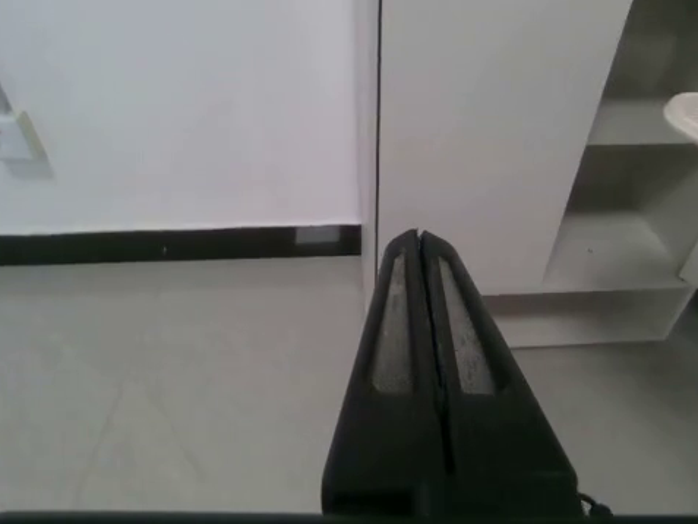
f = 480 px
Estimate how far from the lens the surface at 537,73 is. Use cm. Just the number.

40.9

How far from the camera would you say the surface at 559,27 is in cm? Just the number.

38.6

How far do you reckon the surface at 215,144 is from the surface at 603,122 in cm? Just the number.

49.5

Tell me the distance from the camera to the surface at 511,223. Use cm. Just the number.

51.1

